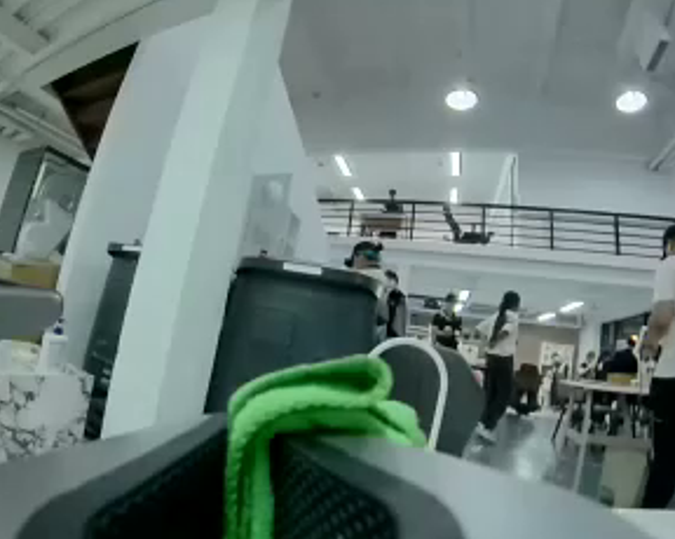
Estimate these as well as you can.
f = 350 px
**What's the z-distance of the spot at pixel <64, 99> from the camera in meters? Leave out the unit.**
2.31

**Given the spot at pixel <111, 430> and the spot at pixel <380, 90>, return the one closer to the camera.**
spot at pixel <111, 430>

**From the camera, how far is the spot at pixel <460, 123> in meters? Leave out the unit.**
6.00

